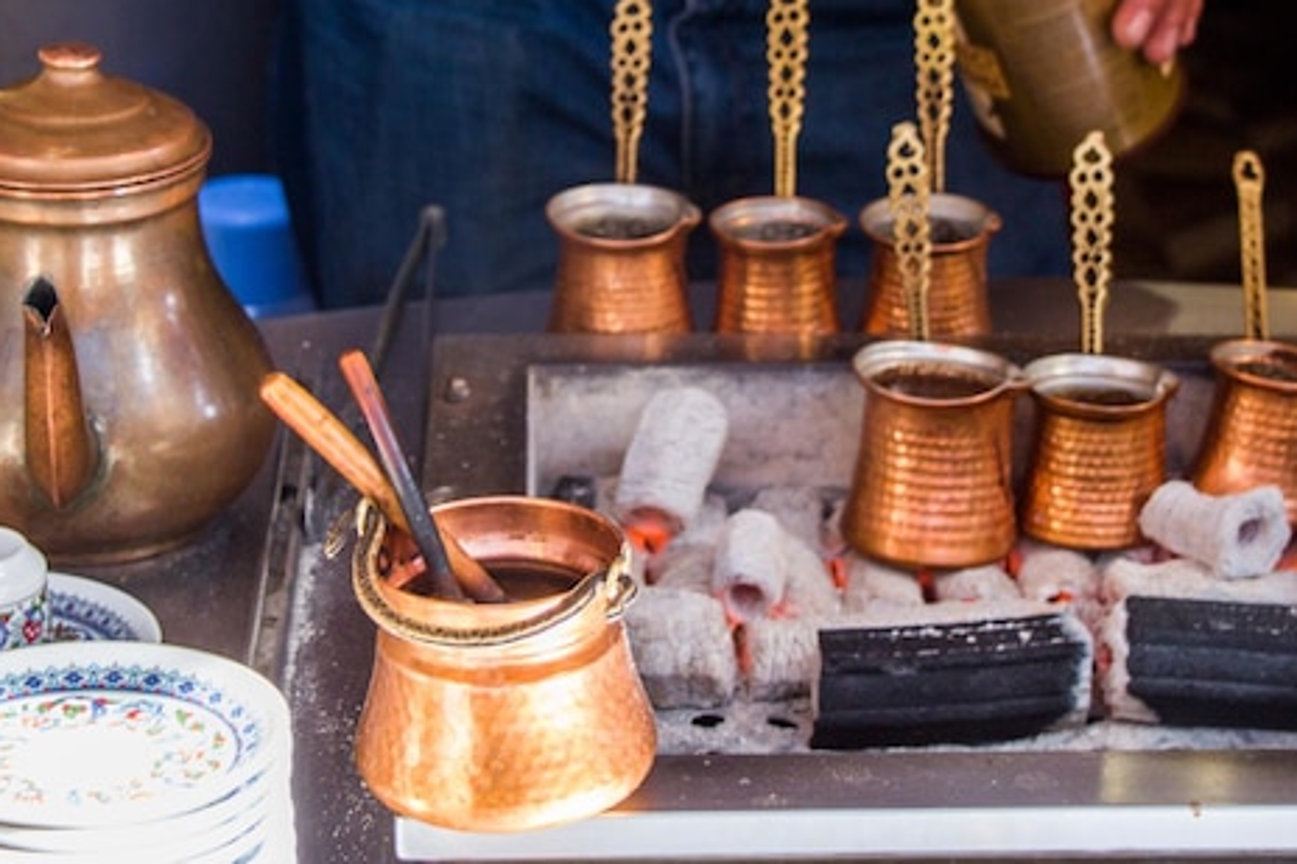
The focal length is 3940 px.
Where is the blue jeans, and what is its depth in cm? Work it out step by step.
Pixel: (535, 116)
Opposite edges: (278, 71), (1055, 188)
Apparent size = sqrt((1055 - 278)^2 + (188 - 71)^2) = 786 px
Actual size ≈ 40.6 cm
Distance = focal length * actual size / apparent size = 3940 * 40.6 / 786 = 203.5 cm
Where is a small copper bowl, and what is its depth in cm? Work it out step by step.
Pixel: (504, 672)
Opposite edges: (490, 829), (521, 499)
Apparent size = sqrt((521 - 490)^2 + (829 - 499)^2) = 331 px
Actual size ≈ 10.6 cm
Distance = focal length * actual size / apparent size = 3940 * 10.6 / 331 = 126.2 cm
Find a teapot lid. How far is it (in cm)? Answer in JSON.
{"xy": [71, 132], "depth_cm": 142.7}
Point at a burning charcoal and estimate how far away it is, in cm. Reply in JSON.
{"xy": [1267, 666], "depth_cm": 148.1}
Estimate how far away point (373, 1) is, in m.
2.036
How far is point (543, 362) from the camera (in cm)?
164.9
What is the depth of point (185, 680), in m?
1.257
